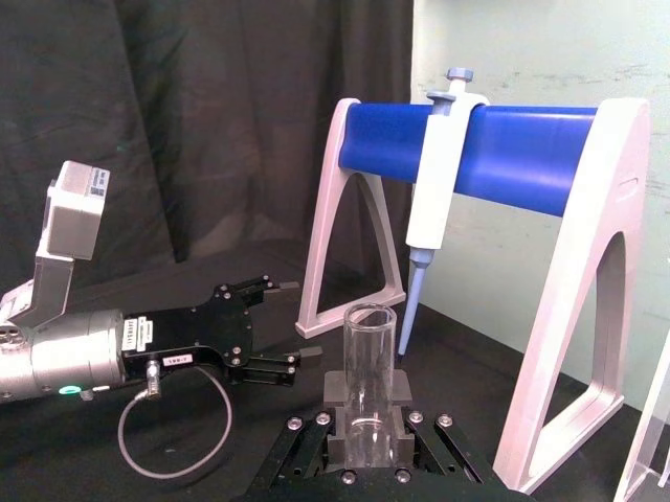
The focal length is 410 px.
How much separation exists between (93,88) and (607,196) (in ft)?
2.127

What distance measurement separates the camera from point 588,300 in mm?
687

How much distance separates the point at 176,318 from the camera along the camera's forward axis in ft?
1.090

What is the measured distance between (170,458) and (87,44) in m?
0.552

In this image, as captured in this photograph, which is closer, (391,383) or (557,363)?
(391,383)

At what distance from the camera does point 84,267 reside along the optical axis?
65.9cm

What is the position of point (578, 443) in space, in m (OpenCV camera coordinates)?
(0.204, 0.161, 0.341)

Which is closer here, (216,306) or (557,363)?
(557,363)

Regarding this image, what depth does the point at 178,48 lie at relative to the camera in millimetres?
645

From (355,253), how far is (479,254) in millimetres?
271

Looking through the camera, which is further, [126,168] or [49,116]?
[126,168]

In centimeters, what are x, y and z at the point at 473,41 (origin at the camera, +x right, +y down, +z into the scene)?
(24.6, -37.2, 72.0)

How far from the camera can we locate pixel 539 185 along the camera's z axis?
0.276 m

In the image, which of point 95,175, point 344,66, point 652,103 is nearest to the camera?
point 95,175

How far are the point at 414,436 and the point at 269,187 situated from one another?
723 millimetres

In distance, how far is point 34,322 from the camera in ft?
0.864

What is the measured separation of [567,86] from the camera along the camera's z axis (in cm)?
62.1

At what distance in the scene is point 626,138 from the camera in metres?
0.232

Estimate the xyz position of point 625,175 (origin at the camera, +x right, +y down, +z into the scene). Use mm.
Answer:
(175, -46, 245)

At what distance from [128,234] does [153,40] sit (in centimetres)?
30.9

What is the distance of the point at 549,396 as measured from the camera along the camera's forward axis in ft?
0.912

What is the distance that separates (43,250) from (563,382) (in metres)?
0.465

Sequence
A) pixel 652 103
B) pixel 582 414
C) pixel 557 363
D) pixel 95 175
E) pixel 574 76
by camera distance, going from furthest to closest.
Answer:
pixel 574 76, pixel 652 103, pixel 582 414, pixel 557 363, pixel 95 175
